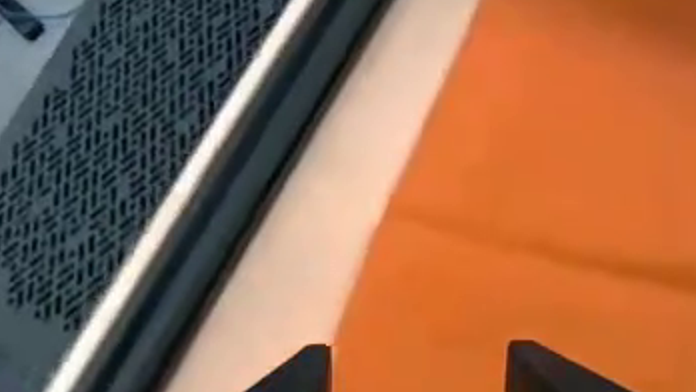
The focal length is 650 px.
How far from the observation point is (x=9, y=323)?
505 mm

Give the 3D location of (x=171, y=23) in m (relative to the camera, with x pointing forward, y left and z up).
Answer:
(0.612, 0.161, 0.156)

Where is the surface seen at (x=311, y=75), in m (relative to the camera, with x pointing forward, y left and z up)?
(0.248, 0.014, 0.044)

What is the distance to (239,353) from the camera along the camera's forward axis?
21.9 centimetres

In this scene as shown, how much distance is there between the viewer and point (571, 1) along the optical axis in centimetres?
24.8

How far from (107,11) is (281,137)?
0.473 metres

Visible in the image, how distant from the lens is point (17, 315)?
0.508 meters

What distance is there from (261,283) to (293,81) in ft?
0.248

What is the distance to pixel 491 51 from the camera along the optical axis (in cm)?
24.8

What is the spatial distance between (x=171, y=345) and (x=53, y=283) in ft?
1.112

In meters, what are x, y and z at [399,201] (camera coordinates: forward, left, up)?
(0.229, -0.018, -0.002)

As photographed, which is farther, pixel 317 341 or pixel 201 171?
pixel 201 171

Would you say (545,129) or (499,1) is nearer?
(545,129)

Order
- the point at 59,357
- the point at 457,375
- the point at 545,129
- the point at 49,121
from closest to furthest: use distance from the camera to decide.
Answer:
the point at 457,375, the point at 545,129, the point at 59,357, the point at 49,121

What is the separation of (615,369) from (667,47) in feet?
0.385

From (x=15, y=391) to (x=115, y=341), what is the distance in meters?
0.326

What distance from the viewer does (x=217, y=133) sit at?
10.18 inches

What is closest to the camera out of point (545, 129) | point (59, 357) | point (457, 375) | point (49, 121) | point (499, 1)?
point (457, 375)

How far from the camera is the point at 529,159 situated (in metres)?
0.222

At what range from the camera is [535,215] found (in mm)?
212

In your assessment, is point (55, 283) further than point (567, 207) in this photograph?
Yes

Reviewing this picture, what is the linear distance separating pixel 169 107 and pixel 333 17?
1.131 feet

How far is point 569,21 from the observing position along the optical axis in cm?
24.6
